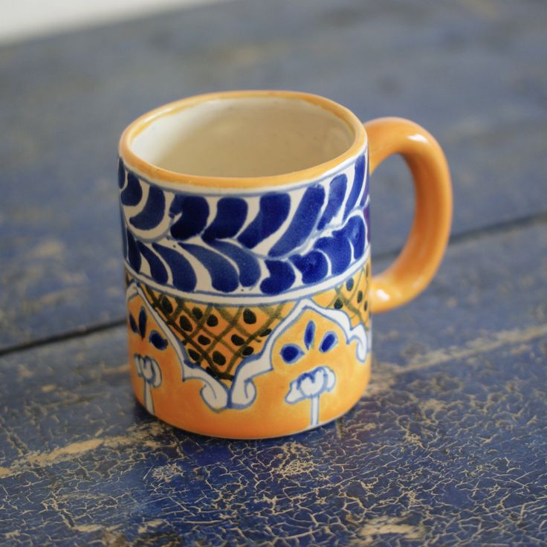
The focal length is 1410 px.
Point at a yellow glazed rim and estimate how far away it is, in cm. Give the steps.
Location: (238, 181)
Edges: (120, 148), (365, 137)
Apparent size = sqrt((365 - 120)**2 + (148 - 137)**2) = 245 px
True size ~ 8.0 cm
Depth = focal length * true size / apparent size = 1410 * 8.0 / 245 = 46.0 cm
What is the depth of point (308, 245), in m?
0.45
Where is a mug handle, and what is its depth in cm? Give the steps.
Location: (424, 212)
Edges: (411, 299), (412, 122)
Apparent size = sqrt((412 - 411)**2 + (299 - 122)**2) = 177 px
True size ~ 6.4 cm
Depth = focal length * true size / apparent size = 1410 * 6.4 / 177 = 51.0 cm
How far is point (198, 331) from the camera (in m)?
0.46
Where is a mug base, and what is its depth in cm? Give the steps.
Location: (271, 429)
Edges: (153, 415), (363, 395)
Apparent size = sqrt((363 - 153)**2 + (415 - 395)**2) = 211 px
True size ~ 7.2 cm
Depth = focal length * true size / apparent size = 1410 * 7.2 / 211 = 48.1 cm
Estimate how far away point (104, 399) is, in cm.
51.0
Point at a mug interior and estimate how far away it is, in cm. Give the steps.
Location: (243, 137)
Edges: (129, 144), (354, 133)
Apparent size = sqrt((354 - 129)**2 + (144 - 133)**2) = 225 px
True size ~ 8.1 cm
Depth = focal length * true size / apparent size = 1410 * 8.1 / 225 = 50.8 cm
